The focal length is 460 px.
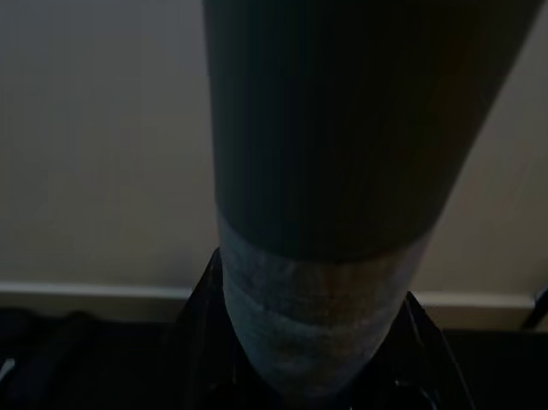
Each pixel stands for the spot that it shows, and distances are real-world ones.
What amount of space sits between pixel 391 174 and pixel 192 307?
4.0cm

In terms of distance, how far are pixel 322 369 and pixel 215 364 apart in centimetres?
1.5

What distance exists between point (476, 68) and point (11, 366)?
87.6 cm

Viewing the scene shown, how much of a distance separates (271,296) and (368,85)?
0.091 feet

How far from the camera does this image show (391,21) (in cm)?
4.2

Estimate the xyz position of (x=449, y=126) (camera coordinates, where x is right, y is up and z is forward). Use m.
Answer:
(0.019, 0.008, 0.048)

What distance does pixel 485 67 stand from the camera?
0.046 meters

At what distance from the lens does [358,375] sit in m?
0.069

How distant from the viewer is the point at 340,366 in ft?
0.205

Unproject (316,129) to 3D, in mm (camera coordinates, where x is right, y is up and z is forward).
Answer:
(4, 8, 48)

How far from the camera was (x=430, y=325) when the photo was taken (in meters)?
0.074

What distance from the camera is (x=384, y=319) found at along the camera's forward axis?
6.2 cm

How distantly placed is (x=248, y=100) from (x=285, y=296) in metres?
0.024

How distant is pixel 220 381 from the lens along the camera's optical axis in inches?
2.38

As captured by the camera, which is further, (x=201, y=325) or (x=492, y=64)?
(x=201, y=325)

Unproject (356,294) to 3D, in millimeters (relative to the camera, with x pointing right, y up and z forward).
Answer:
(10, -11, 57)

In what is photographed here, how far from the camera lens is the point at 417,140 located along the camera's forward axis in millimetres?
48

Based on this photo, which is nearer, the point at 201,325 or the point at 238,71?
the point at 238,71

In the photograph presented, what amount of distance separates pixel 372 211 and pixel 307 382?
0.090ft

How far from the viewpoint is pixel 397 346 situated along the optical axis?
0.222 ft
